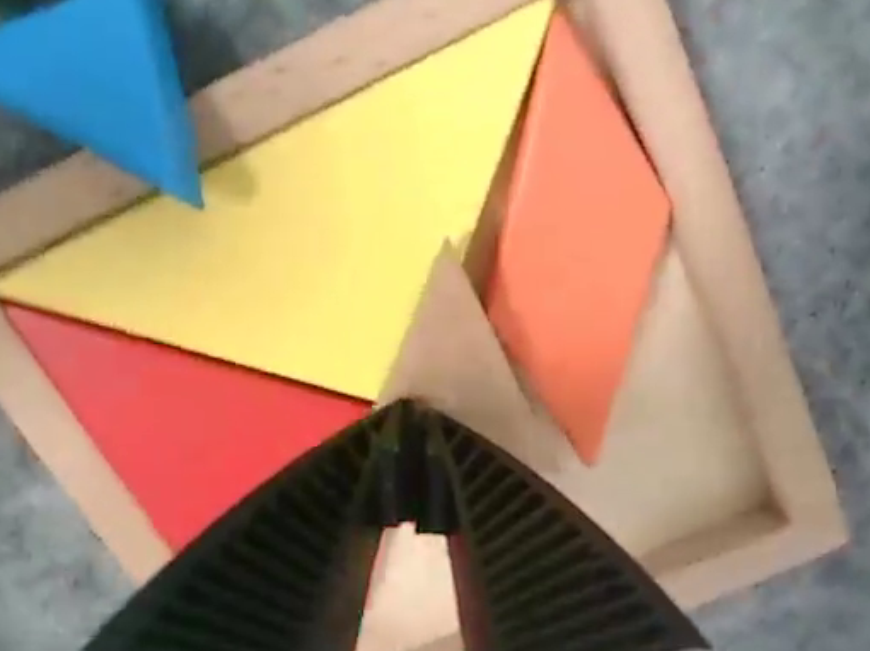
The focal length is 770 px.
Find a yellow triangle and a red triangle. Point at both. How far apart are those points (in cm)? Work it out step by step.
Yellow triangle: at (295, 276), depth ≈ 12.0 cm
Red triangle: at (193, 428), depth ≈ 12.8 cm
Gap in the image plane ≈ 3.1 cm
Depth gap = 12.8 − 12.0 = 0.8 cm
Straight-line distance = √(gap in the image plane² + depth gap²) = √(3.1² + 0.8²) = 3.2 cm
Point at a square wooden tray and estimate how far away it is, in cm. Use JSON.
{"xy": [729, 505], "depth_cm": 14.6}
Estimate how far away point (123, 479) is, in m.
0.130
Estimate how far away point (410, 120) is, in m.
0.114
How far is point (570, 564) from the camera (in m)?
0.094
